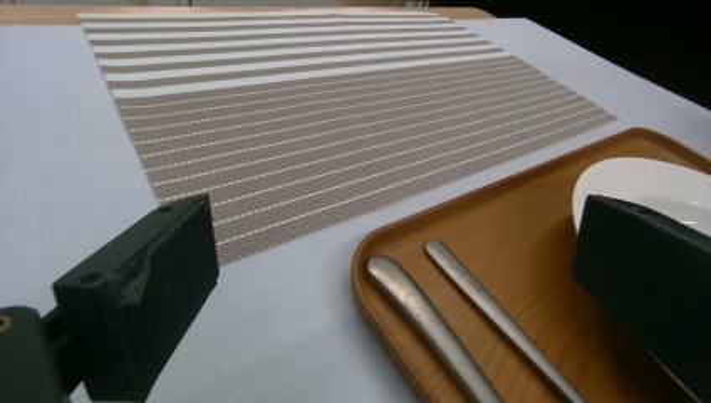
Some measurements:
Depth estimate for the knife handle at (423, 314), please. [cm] Approx. 16.2 cm
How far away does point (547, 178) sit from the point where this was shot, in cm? Approx. 27.5 cm
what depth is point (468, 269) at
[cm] Approx. 19.3 cm
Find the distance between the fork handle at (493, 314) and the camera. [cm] Approx. 17.5 cm
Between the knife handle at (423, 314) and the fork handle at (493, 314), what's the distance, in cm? Approx. 3.9 cm
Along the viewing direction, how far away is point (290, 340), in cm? Approx. 15.4 cm
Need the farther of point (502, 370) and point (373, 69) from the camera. Point (373, 69)
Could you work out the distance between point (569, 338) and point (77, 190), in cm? Approx. 25.7 cm
